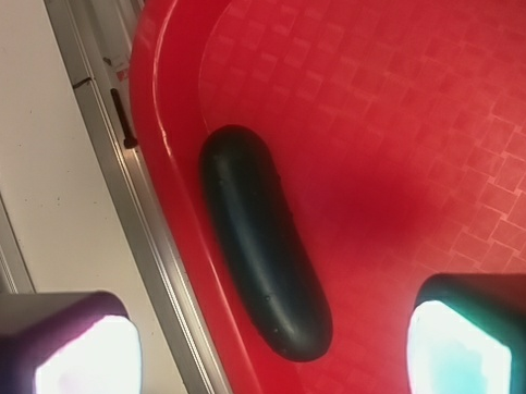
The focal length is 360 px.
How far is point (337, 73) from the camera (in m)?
0.113
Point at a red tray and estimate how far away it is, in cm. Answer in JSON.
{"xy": [450, 75], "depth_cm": 10.5}
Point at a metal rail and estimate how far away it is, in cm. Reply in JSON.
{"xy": [134, 229], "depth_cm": 13.7}
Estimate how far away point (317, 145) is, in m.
0.116
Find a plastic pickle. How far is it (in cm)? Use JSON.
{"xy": [263, 239], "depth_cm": 10.0}
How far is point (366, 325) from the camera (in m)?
0.117
